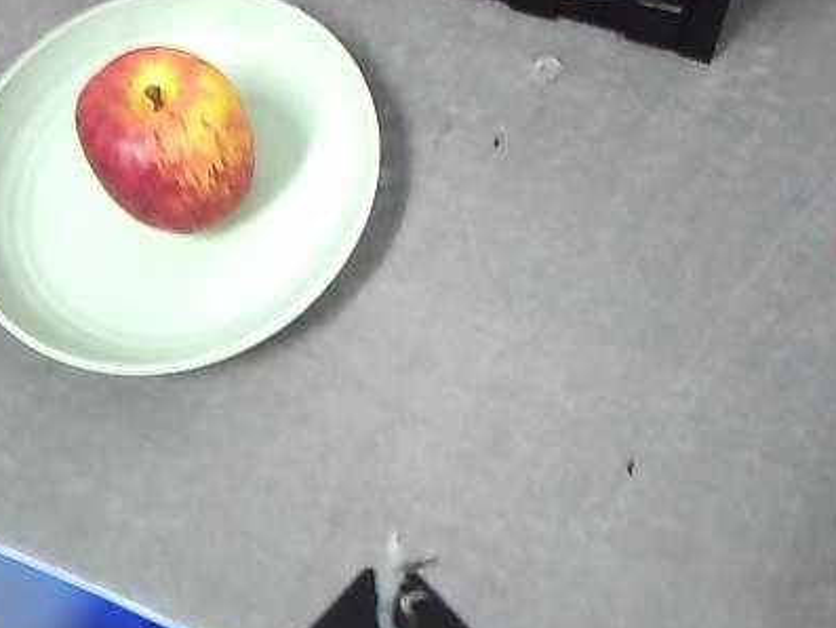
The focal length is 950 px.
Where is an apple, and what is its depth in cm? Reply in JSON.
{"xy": [167, 138], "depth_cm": 38.3}
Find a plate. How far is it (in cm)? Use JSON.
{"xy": [104, 287], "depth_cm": 43.8}
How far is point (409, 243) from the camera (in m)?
0.432
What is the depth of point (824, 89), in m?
0.427
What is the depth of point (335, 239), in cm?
42.4
